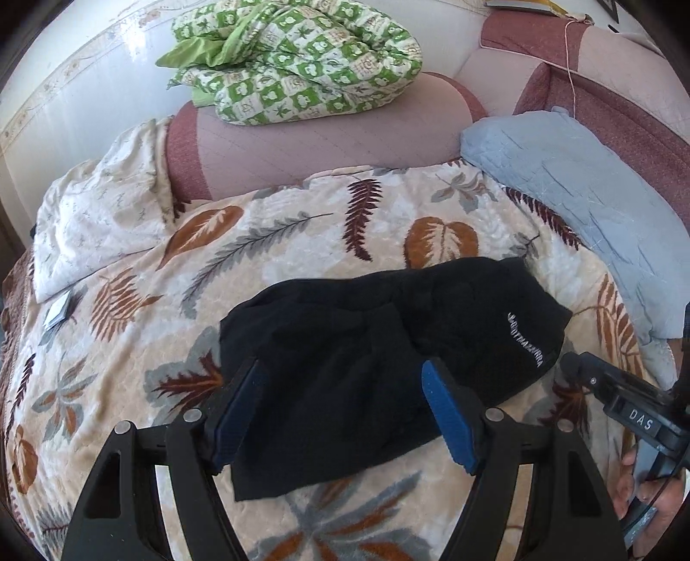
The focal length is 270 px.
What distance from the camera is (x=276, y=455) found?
0.16 meters

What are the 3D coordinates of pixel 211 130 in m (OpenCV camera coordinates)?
(-0.256, -0.310, 0.401)

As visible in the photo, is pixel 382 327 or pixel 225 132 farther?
pixel 225 132

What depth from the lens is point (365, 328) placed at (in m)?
0.22

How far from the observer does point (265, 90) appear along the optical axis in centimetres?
34.7

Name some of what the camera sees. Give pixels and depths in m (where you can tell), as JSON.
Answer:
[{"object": "white floral pillow", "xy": [99, 216]}, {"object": "black pants", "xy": [367, 358], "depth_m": 0.199}, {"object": "pink bolster", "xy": [328, 143], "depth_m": 0.467}, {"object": "light blue quilt", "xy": [595, 207]}, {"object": "leaf-patterned blanket", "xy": [268, 242], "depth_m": 0.361}, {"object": "green checked quilt", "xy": [298, 61]}]

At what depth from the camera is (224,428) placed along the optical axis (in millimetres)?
67

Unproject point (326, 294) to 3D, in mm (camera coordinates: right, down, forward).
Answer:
(-15, 4, 234)

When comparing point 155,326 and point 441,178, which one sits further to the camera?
point 441,178

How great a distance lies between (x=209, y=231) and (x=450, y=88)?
0.65 m

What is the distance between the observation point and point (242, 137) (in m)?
0.42

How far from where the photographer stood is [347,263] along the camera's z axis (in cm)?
32.6

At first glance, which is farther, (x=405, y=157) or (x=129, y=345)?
(x=405, y=157)

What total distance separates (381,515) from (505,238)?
37.4 cm

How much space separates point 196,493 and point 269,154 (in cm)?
52.4

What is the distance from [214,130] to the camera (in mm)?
402

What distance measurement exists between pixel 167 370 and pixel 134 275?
205mm

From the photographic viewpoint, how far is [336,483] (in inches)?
6.43
